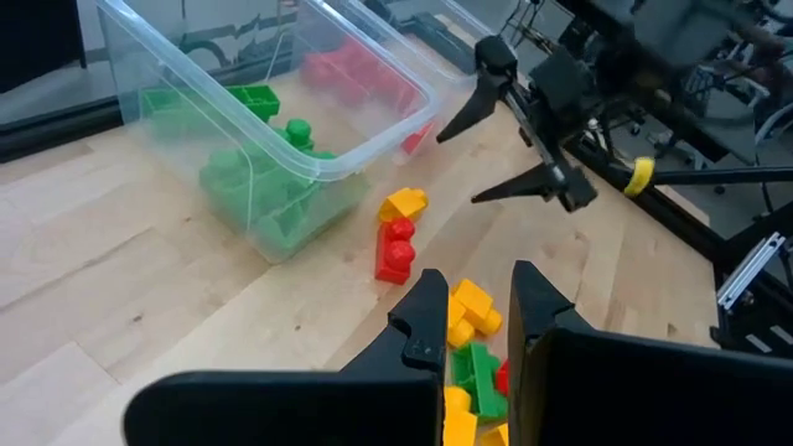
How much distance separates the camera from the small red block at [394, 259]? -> 39.2 cm
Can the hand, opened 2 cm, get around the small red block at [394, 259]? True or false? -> false
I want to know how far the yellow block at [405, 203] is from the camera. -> 44.1 cm
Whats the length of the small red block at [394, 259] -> 6.5 cm
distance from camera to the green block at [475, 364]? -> 34.9 cm
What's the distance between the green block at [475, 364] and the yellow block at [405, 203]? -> 18.2 cm
